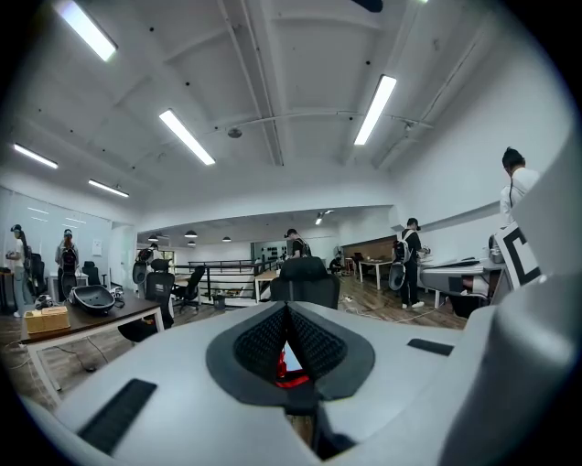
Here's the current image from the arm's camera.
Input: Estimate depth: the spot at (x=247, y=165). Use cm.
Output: 339.6 centimeters
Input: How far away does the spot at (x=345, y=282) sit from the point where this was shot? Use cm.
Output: 472.1 centimeters
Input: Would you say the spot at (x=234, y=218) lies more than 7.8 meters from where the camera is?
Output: no
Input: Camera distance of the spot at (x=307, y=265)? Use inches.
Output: 40.2 inches
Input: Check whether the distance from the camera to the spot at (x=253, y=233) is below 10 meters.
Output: yes
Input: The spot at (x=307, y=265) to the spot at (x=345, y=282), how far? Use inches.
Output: 174.6 inches
